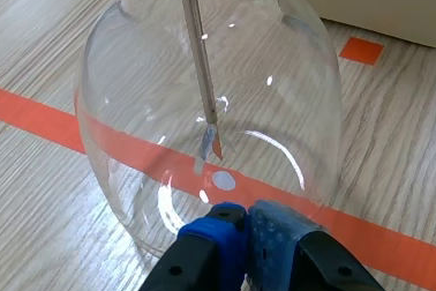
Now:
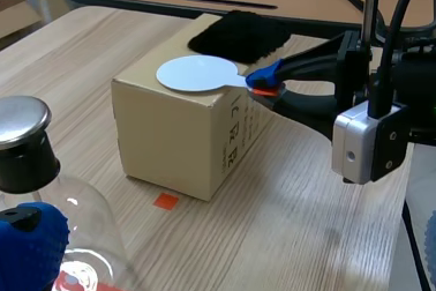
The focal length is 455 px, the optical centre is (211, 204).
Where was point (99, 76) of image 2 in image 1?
out of view
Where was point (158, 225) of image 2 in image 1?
[357, 91]
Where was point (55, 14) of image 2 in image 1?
out of view
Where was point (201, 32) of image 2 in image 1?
out of view
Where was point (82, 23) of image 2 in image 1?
out of view
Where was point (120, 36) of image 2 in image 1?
out of view
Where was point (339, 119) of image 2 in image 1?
out of view
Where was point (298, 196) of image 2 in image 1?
out of view
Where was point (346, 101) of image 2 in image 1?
out of view
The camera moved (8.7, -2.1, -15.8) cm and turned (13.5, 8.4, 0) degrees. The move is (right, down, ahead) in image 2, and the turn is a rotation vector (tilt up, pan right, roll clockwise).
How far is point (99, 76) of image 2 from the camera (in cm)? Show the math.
In image 1: out of view, so can't triangulate
Depth by eye ≈ 61.1 cm
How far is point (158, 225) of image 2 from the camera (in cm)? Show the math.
In image 1: (357, 91)
Lens distortion: small
Without the rotation = (357, 91) rotated by (-13.5, -8.4, 0) degrees = (283, 203)
Disparity in x = 283 - 158 = 125 px
Pixels from centre = 283 - 211 = 72 px
Depth = (focal length × move right - pixels from centre × move ahead) / disparity = (455 × 8.7 - 72 × (-15.8)) / 125 = (3958.5 - (-1137.6)) / 125 = 5096.1 / 125 = 40.8 cm
